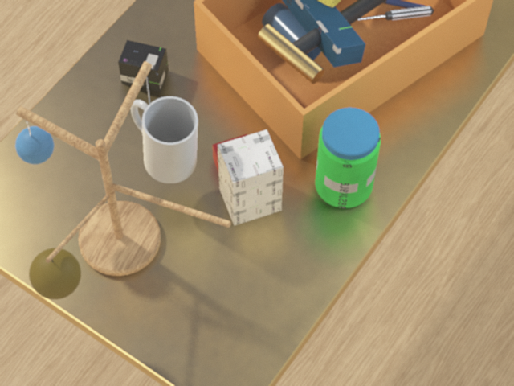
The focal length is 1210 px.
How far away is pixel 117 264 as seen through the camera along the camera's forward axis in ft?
5.62

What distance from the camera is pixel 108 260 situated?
1.72 metres

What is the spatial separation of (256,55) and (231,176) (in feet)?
1.05

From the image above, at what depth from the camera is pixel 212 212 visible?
5.813 ft

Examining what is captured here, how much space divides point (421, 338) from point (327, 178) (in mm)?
917

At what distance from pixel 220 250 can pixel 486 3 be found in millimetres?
562

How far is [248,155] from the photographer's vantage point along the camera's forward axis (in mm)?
1674

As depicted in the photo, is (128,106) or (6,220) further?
(6,220)

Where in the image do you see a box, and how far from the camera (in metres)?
(250,177), 1.657 metres

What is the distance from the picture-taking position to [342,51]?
1752 millimetres

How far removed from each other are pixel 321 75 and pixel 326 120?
0.343 ft

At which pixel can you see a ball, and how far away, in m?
(34,145), 1.595 m

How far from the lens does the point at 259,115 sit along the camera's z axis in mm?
1856

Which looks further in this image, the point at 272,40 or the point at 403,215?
the point at 403,215

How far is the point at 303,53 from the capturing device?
5.746ft

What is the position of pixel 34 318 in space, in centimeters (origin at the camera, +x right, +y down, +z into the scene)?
(-47.1, 26.5, 256.1)

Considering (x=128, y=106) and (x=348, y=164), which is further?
(x=348, y=164)

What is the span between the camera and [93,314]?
1691mm

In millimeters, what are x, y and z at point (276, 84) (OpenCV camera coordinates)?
(28, -156, 1740)
